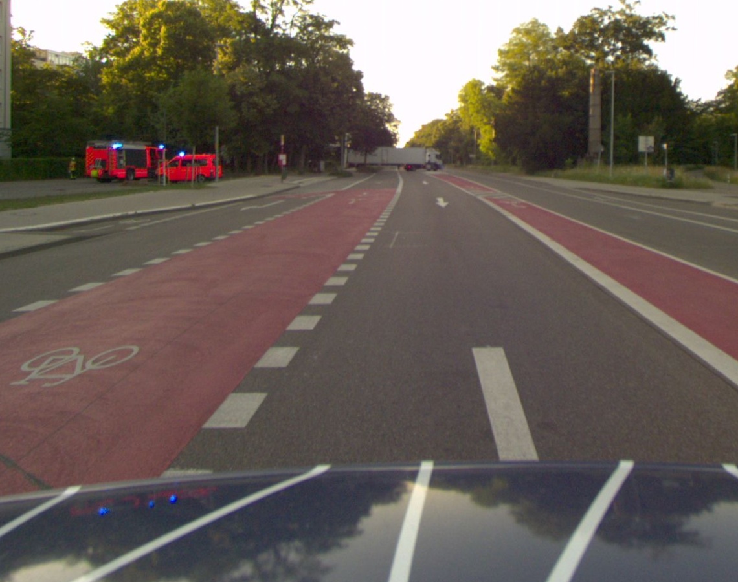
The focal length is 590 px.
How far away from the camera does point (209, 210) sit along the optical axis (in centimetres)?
2191

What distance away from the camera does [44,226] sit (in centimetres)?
1649

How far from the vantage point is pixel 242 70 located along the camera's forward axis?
1931 inches

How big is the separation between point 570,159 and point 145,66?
142ft

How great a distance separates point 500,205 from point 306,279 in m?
13.7

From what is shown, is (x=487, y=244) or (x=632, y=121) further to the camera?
(x=632, y=121)

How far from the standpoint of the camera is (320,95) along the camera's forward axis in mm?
53414

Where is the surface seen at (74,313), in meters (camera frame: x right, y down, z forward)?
(-3.38, 0.19, 7.45)

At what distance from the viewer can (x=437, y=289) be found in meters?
7.76

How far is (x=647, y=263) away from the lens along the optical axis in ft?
30.8

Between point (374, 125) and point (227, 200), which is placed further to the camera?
point (374, 125)

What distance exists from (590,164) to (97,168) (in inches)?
1617

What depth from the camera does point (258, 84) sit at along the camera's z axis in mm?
52944

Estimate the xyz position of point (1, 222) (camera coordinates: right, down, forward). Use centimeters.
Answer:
(-973, -197, 1684)

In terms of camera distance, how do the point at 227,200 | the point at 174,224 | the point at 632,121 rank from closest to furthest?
1. the point at 174,224
2. the point at 227,200
3. the point at 632,121

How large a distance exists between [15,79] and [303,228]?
64833 millimetres

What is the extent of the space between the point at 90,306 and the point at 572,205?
59.7 ft

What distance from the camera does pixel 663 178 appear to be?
34050mm

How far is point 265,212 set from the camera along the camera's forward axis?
20.3m

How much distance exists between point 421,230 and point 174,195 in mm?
16169

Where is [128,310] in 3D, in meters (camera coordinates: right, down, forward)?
(-2.78, 0.16, 7.45)

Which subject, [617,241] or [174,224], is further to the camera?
[174,224]

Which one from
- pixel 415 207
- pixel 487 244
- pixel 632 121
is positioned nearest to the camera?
pixel 487 244
